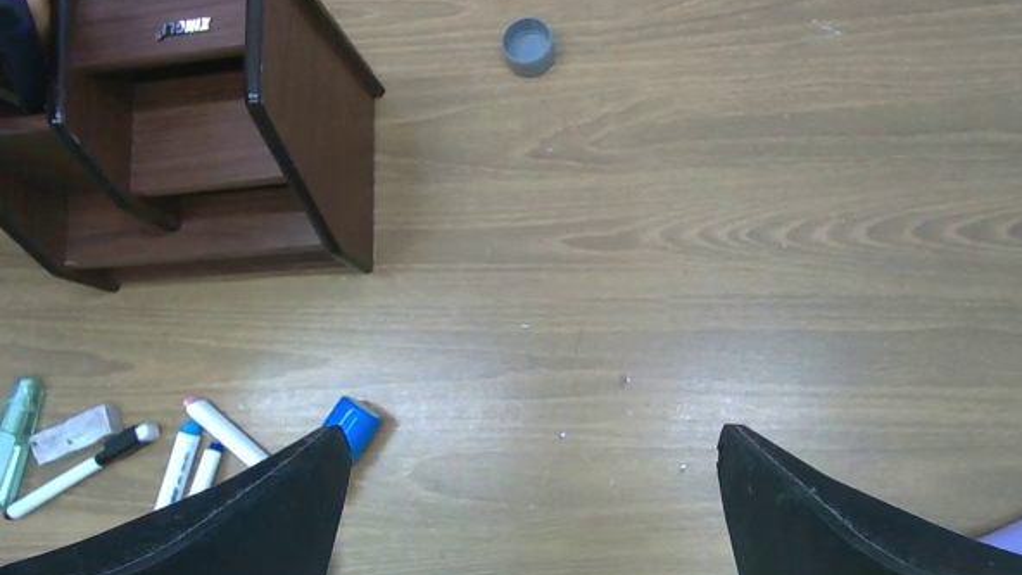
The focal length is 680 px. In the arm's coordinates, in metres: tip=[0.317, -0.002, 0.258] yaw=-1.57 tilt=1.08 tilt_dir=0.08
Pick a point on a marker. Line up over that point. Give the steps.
Marker: pixel (132, 439)
Spot straight below the gripper: (607, 474)
Gap right in the picture ~ -0.293 m
Gap up in the picture ~ 0.024 m
Picture right, in the arm's axes = (cos(yaw), sin(yaw)) = (cos(-1.57), sin(-1.57)) = (0.001, -1.000)
Picture up, in the arm's axes = (-sin(yaw), cos(yaw)) = (1.000, 0.001)
Move = gap right * picture right + gap up * picture up = -0.293 * (0.001, -1.000) + 0.024 * (1.000, 0.001) = (0.024, 0.293) m
Target = tip + move = (0.317, -0.002) + (0.024, 0.293) = (0.341, 0.291) m
Distance to move = sqrt(0.024**2 + 0.293**2) = 0.294 m
Lined up to begin with (within 0.02 m)? 0.294 >= 0.02, so no
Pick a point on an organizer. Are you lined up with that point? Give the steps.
Organizer: pixel (201, 142)
Spot straight below the gripper: (607, 474)
Gap right in the picture ~ -0.205 m
Gap up in the picture ~ 0.174 m
Picture right, in the arm's axes = (cos(yaw), sin(yaw)) = (cos(-1.57), sin(-1.57)) = (0.001, -1.000)
Picture up, in the arm's axes = (-sin(yaw), cos(yaw)) = (1.000, 0.001)
Move = gap right * picture right + gap up * picture up = -0.205 * (0.001, -1.000) + 0.174 * (1.000, 0.001) = (0.174, 0.205) m
Target = tip + move = (0.317, -0.002) + (0.174, 0.205) = (0.491, 0.203) m
Distance to move = sqrt(0.174**2 + 0.205**2) = 0.269 m
Lined up (within 0.02 m)? 0.269 >= 0.02, so no
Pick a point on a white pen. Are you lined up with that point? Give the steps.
White pen: pixel (201, 410)
Spot straight below the gripper: (607, 474)
Gap right in the picture ~ -0.248 m
Gap up in the picture ~ 0.042 m
Picture right, in the arm's axes = (cos(yaw), sin(yaw)) = (cos(-1.57), sin(-1.57)) = (0.001, -1.000)
Picture up, in the arm's axes = (-sin(yaw), cos(yaw)) = (1.000, 0.001)
Move = gap right * picture right + gap up * picture up = -0.248 * (0.001, -1.000) + 0.042 * (1.000, 0.001) = (0.042, 0.248) m
Target = tip + move = (0.317, -0.002) + (0.042, 0.248) = (0.359, 0.246) m
Distance to move = sqrt(0.042**2 + 0.248**2) = 0.252 m
Lined up (within 0.02 m)? 0.252 >= 0.02, so no
